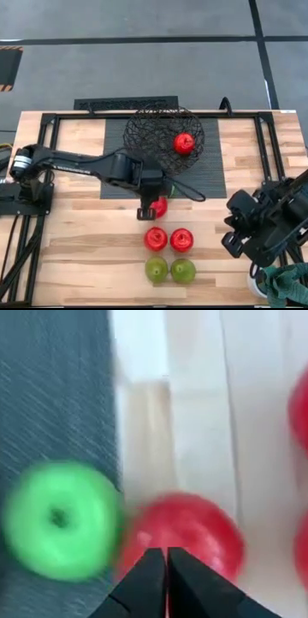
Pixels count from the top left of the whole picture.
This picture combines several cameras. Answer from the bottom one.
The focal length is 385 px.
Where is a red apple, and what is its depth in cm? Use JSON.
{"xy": [201, 529], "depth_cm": 22.2}
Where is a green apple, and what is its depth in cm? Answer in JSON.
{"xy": [61, 519], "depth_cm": 23.6}
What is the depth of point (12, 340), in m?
0.315
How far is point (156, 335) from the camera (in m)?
0.302
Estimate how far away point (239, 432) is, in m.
0.289
